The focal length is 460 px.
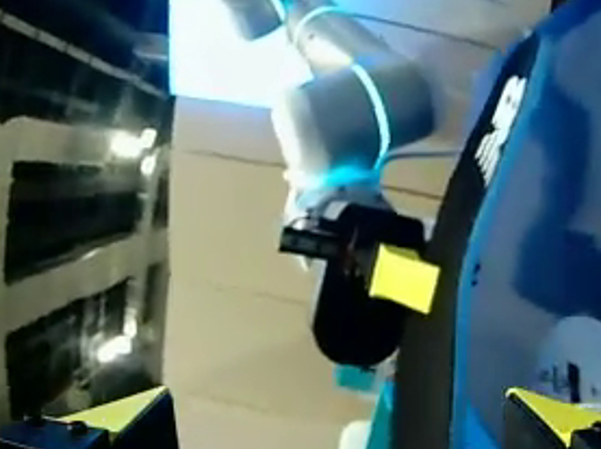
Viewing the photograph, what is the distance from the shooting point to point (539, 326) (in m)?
0.501

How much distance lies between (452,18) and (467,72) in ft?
0.963

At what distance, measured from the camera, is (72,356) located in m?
5.495

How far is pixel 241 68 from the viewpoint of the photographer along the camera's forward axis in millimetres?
1831

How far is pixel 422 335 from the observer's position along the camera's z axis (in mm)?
204

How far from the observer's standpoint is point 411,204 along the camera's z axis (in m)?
2.259

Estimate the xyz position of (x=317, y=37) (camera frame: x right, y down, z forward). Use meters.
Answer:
(0.019, -0.233, 0.540)

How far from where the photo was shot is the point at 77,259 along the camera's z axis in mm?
5422

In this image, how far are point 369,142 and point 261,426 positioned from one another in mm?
2613

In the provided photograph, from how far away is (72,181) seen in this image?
516.0cm

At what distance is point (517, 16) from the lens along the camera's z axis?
2012 millimetres

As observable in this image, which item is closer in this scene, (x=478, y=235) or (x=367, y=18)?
(x=478, y=235)

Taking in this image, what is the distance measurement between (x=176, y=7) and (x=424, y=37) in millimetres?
1198

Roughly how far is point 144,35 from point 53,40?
1.892 meters

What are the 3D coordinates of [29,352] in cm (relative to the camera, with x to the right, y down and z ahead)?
(-327.6, 151.1, 465.8)

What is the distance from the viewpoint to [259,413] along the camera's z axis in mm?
2777

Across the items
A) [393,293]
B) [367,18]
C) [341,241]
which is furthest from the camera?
[367,18]

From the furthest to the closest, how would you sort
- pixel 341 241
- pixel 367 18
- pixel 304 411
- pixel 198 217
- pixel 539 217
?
pixel 304 411 > pixel 198 217 > pixel 367 18 > pixel 539 217 > pixel 341 241

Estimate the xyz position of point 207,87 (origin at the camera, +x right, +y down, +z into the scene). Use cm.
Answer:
(-41.3, -59.2, 191.4)

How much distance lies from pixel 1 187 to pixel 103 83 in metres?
1.993

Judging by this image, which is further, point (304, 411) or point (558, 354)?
point (304, 411)

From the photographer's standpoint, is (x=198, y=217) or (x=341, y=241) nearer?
(x=341, y=241)

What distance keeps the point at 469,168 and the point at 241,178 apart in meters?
2.186
